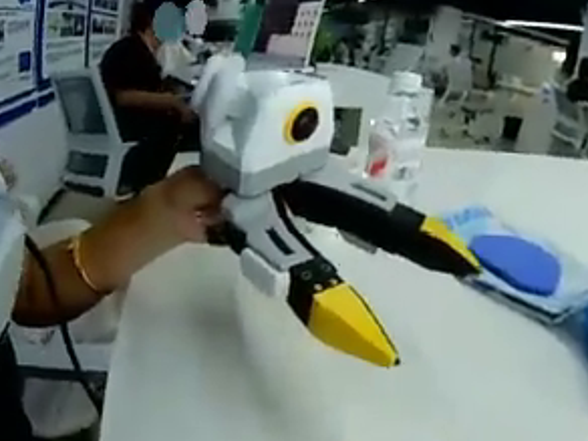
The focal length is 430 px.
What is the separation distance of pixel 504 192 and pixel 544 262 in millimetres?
280

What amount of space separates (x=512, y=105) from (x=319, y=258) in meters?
5.13

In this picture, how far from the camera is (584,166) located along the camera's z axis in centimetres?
87.5

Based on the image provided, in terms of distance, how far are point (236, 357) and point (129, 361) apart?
0.266 ft

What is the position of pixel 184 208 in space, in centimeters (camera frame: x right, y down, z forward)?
(-7.5, -0.9, 28.6)

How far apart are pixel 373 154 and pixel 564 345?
0.871 feet

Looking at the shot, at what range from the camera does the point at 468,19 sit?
16.254 feet

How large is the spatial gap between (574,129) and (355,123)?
2.09 m

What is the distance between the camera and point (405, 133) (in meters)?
0.42

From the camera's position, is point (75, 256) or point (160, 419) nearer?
point (160, 419)

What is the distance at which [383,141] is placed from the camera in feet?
1.39

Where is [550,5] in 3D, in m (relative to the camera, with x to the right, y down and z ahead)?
(3.149, -3.055, 4.459)

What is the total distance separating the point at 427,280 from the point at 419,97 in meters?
0.19

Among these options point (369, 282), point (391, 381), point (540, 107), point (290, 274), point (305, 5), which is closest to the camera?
point (290, 274)

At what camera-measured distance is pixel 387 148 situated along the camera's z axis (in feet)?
1.39

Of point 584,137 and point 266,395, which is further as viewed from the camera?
point 584,137

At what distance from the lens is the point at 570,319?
0.31 metres

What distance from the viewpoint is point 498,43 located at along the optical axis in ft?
15.97

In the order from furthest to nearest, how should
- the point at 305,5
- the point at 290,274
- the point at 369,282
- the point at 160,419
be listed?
the point at 305,5
the point at 369,282
the point at 160,419
the point at 290,274

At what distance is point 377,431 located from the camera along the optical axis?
224 millimetres

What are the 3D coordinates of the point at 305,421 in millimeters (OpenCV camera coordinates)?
(2, 118, 234)

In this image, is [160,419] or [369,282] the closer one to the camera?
[160,419]

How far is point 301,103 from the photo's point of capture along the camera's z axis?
24.0 centimetres
